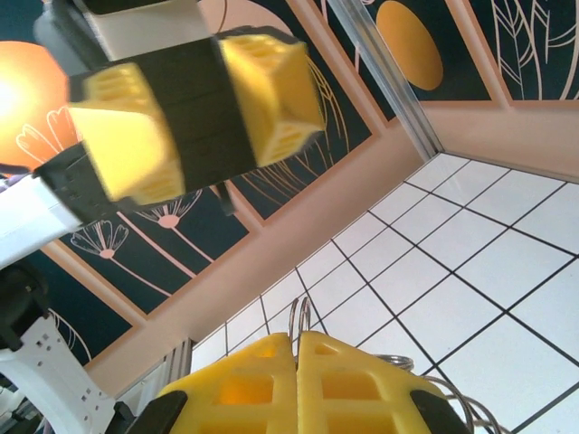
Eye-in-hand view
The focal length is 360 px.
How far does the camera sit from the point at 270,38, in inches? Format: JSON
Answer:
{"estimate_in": 5.7}
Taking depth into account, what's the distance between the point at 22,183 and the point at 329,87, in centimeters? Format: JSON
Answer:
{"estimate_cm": 60.9}
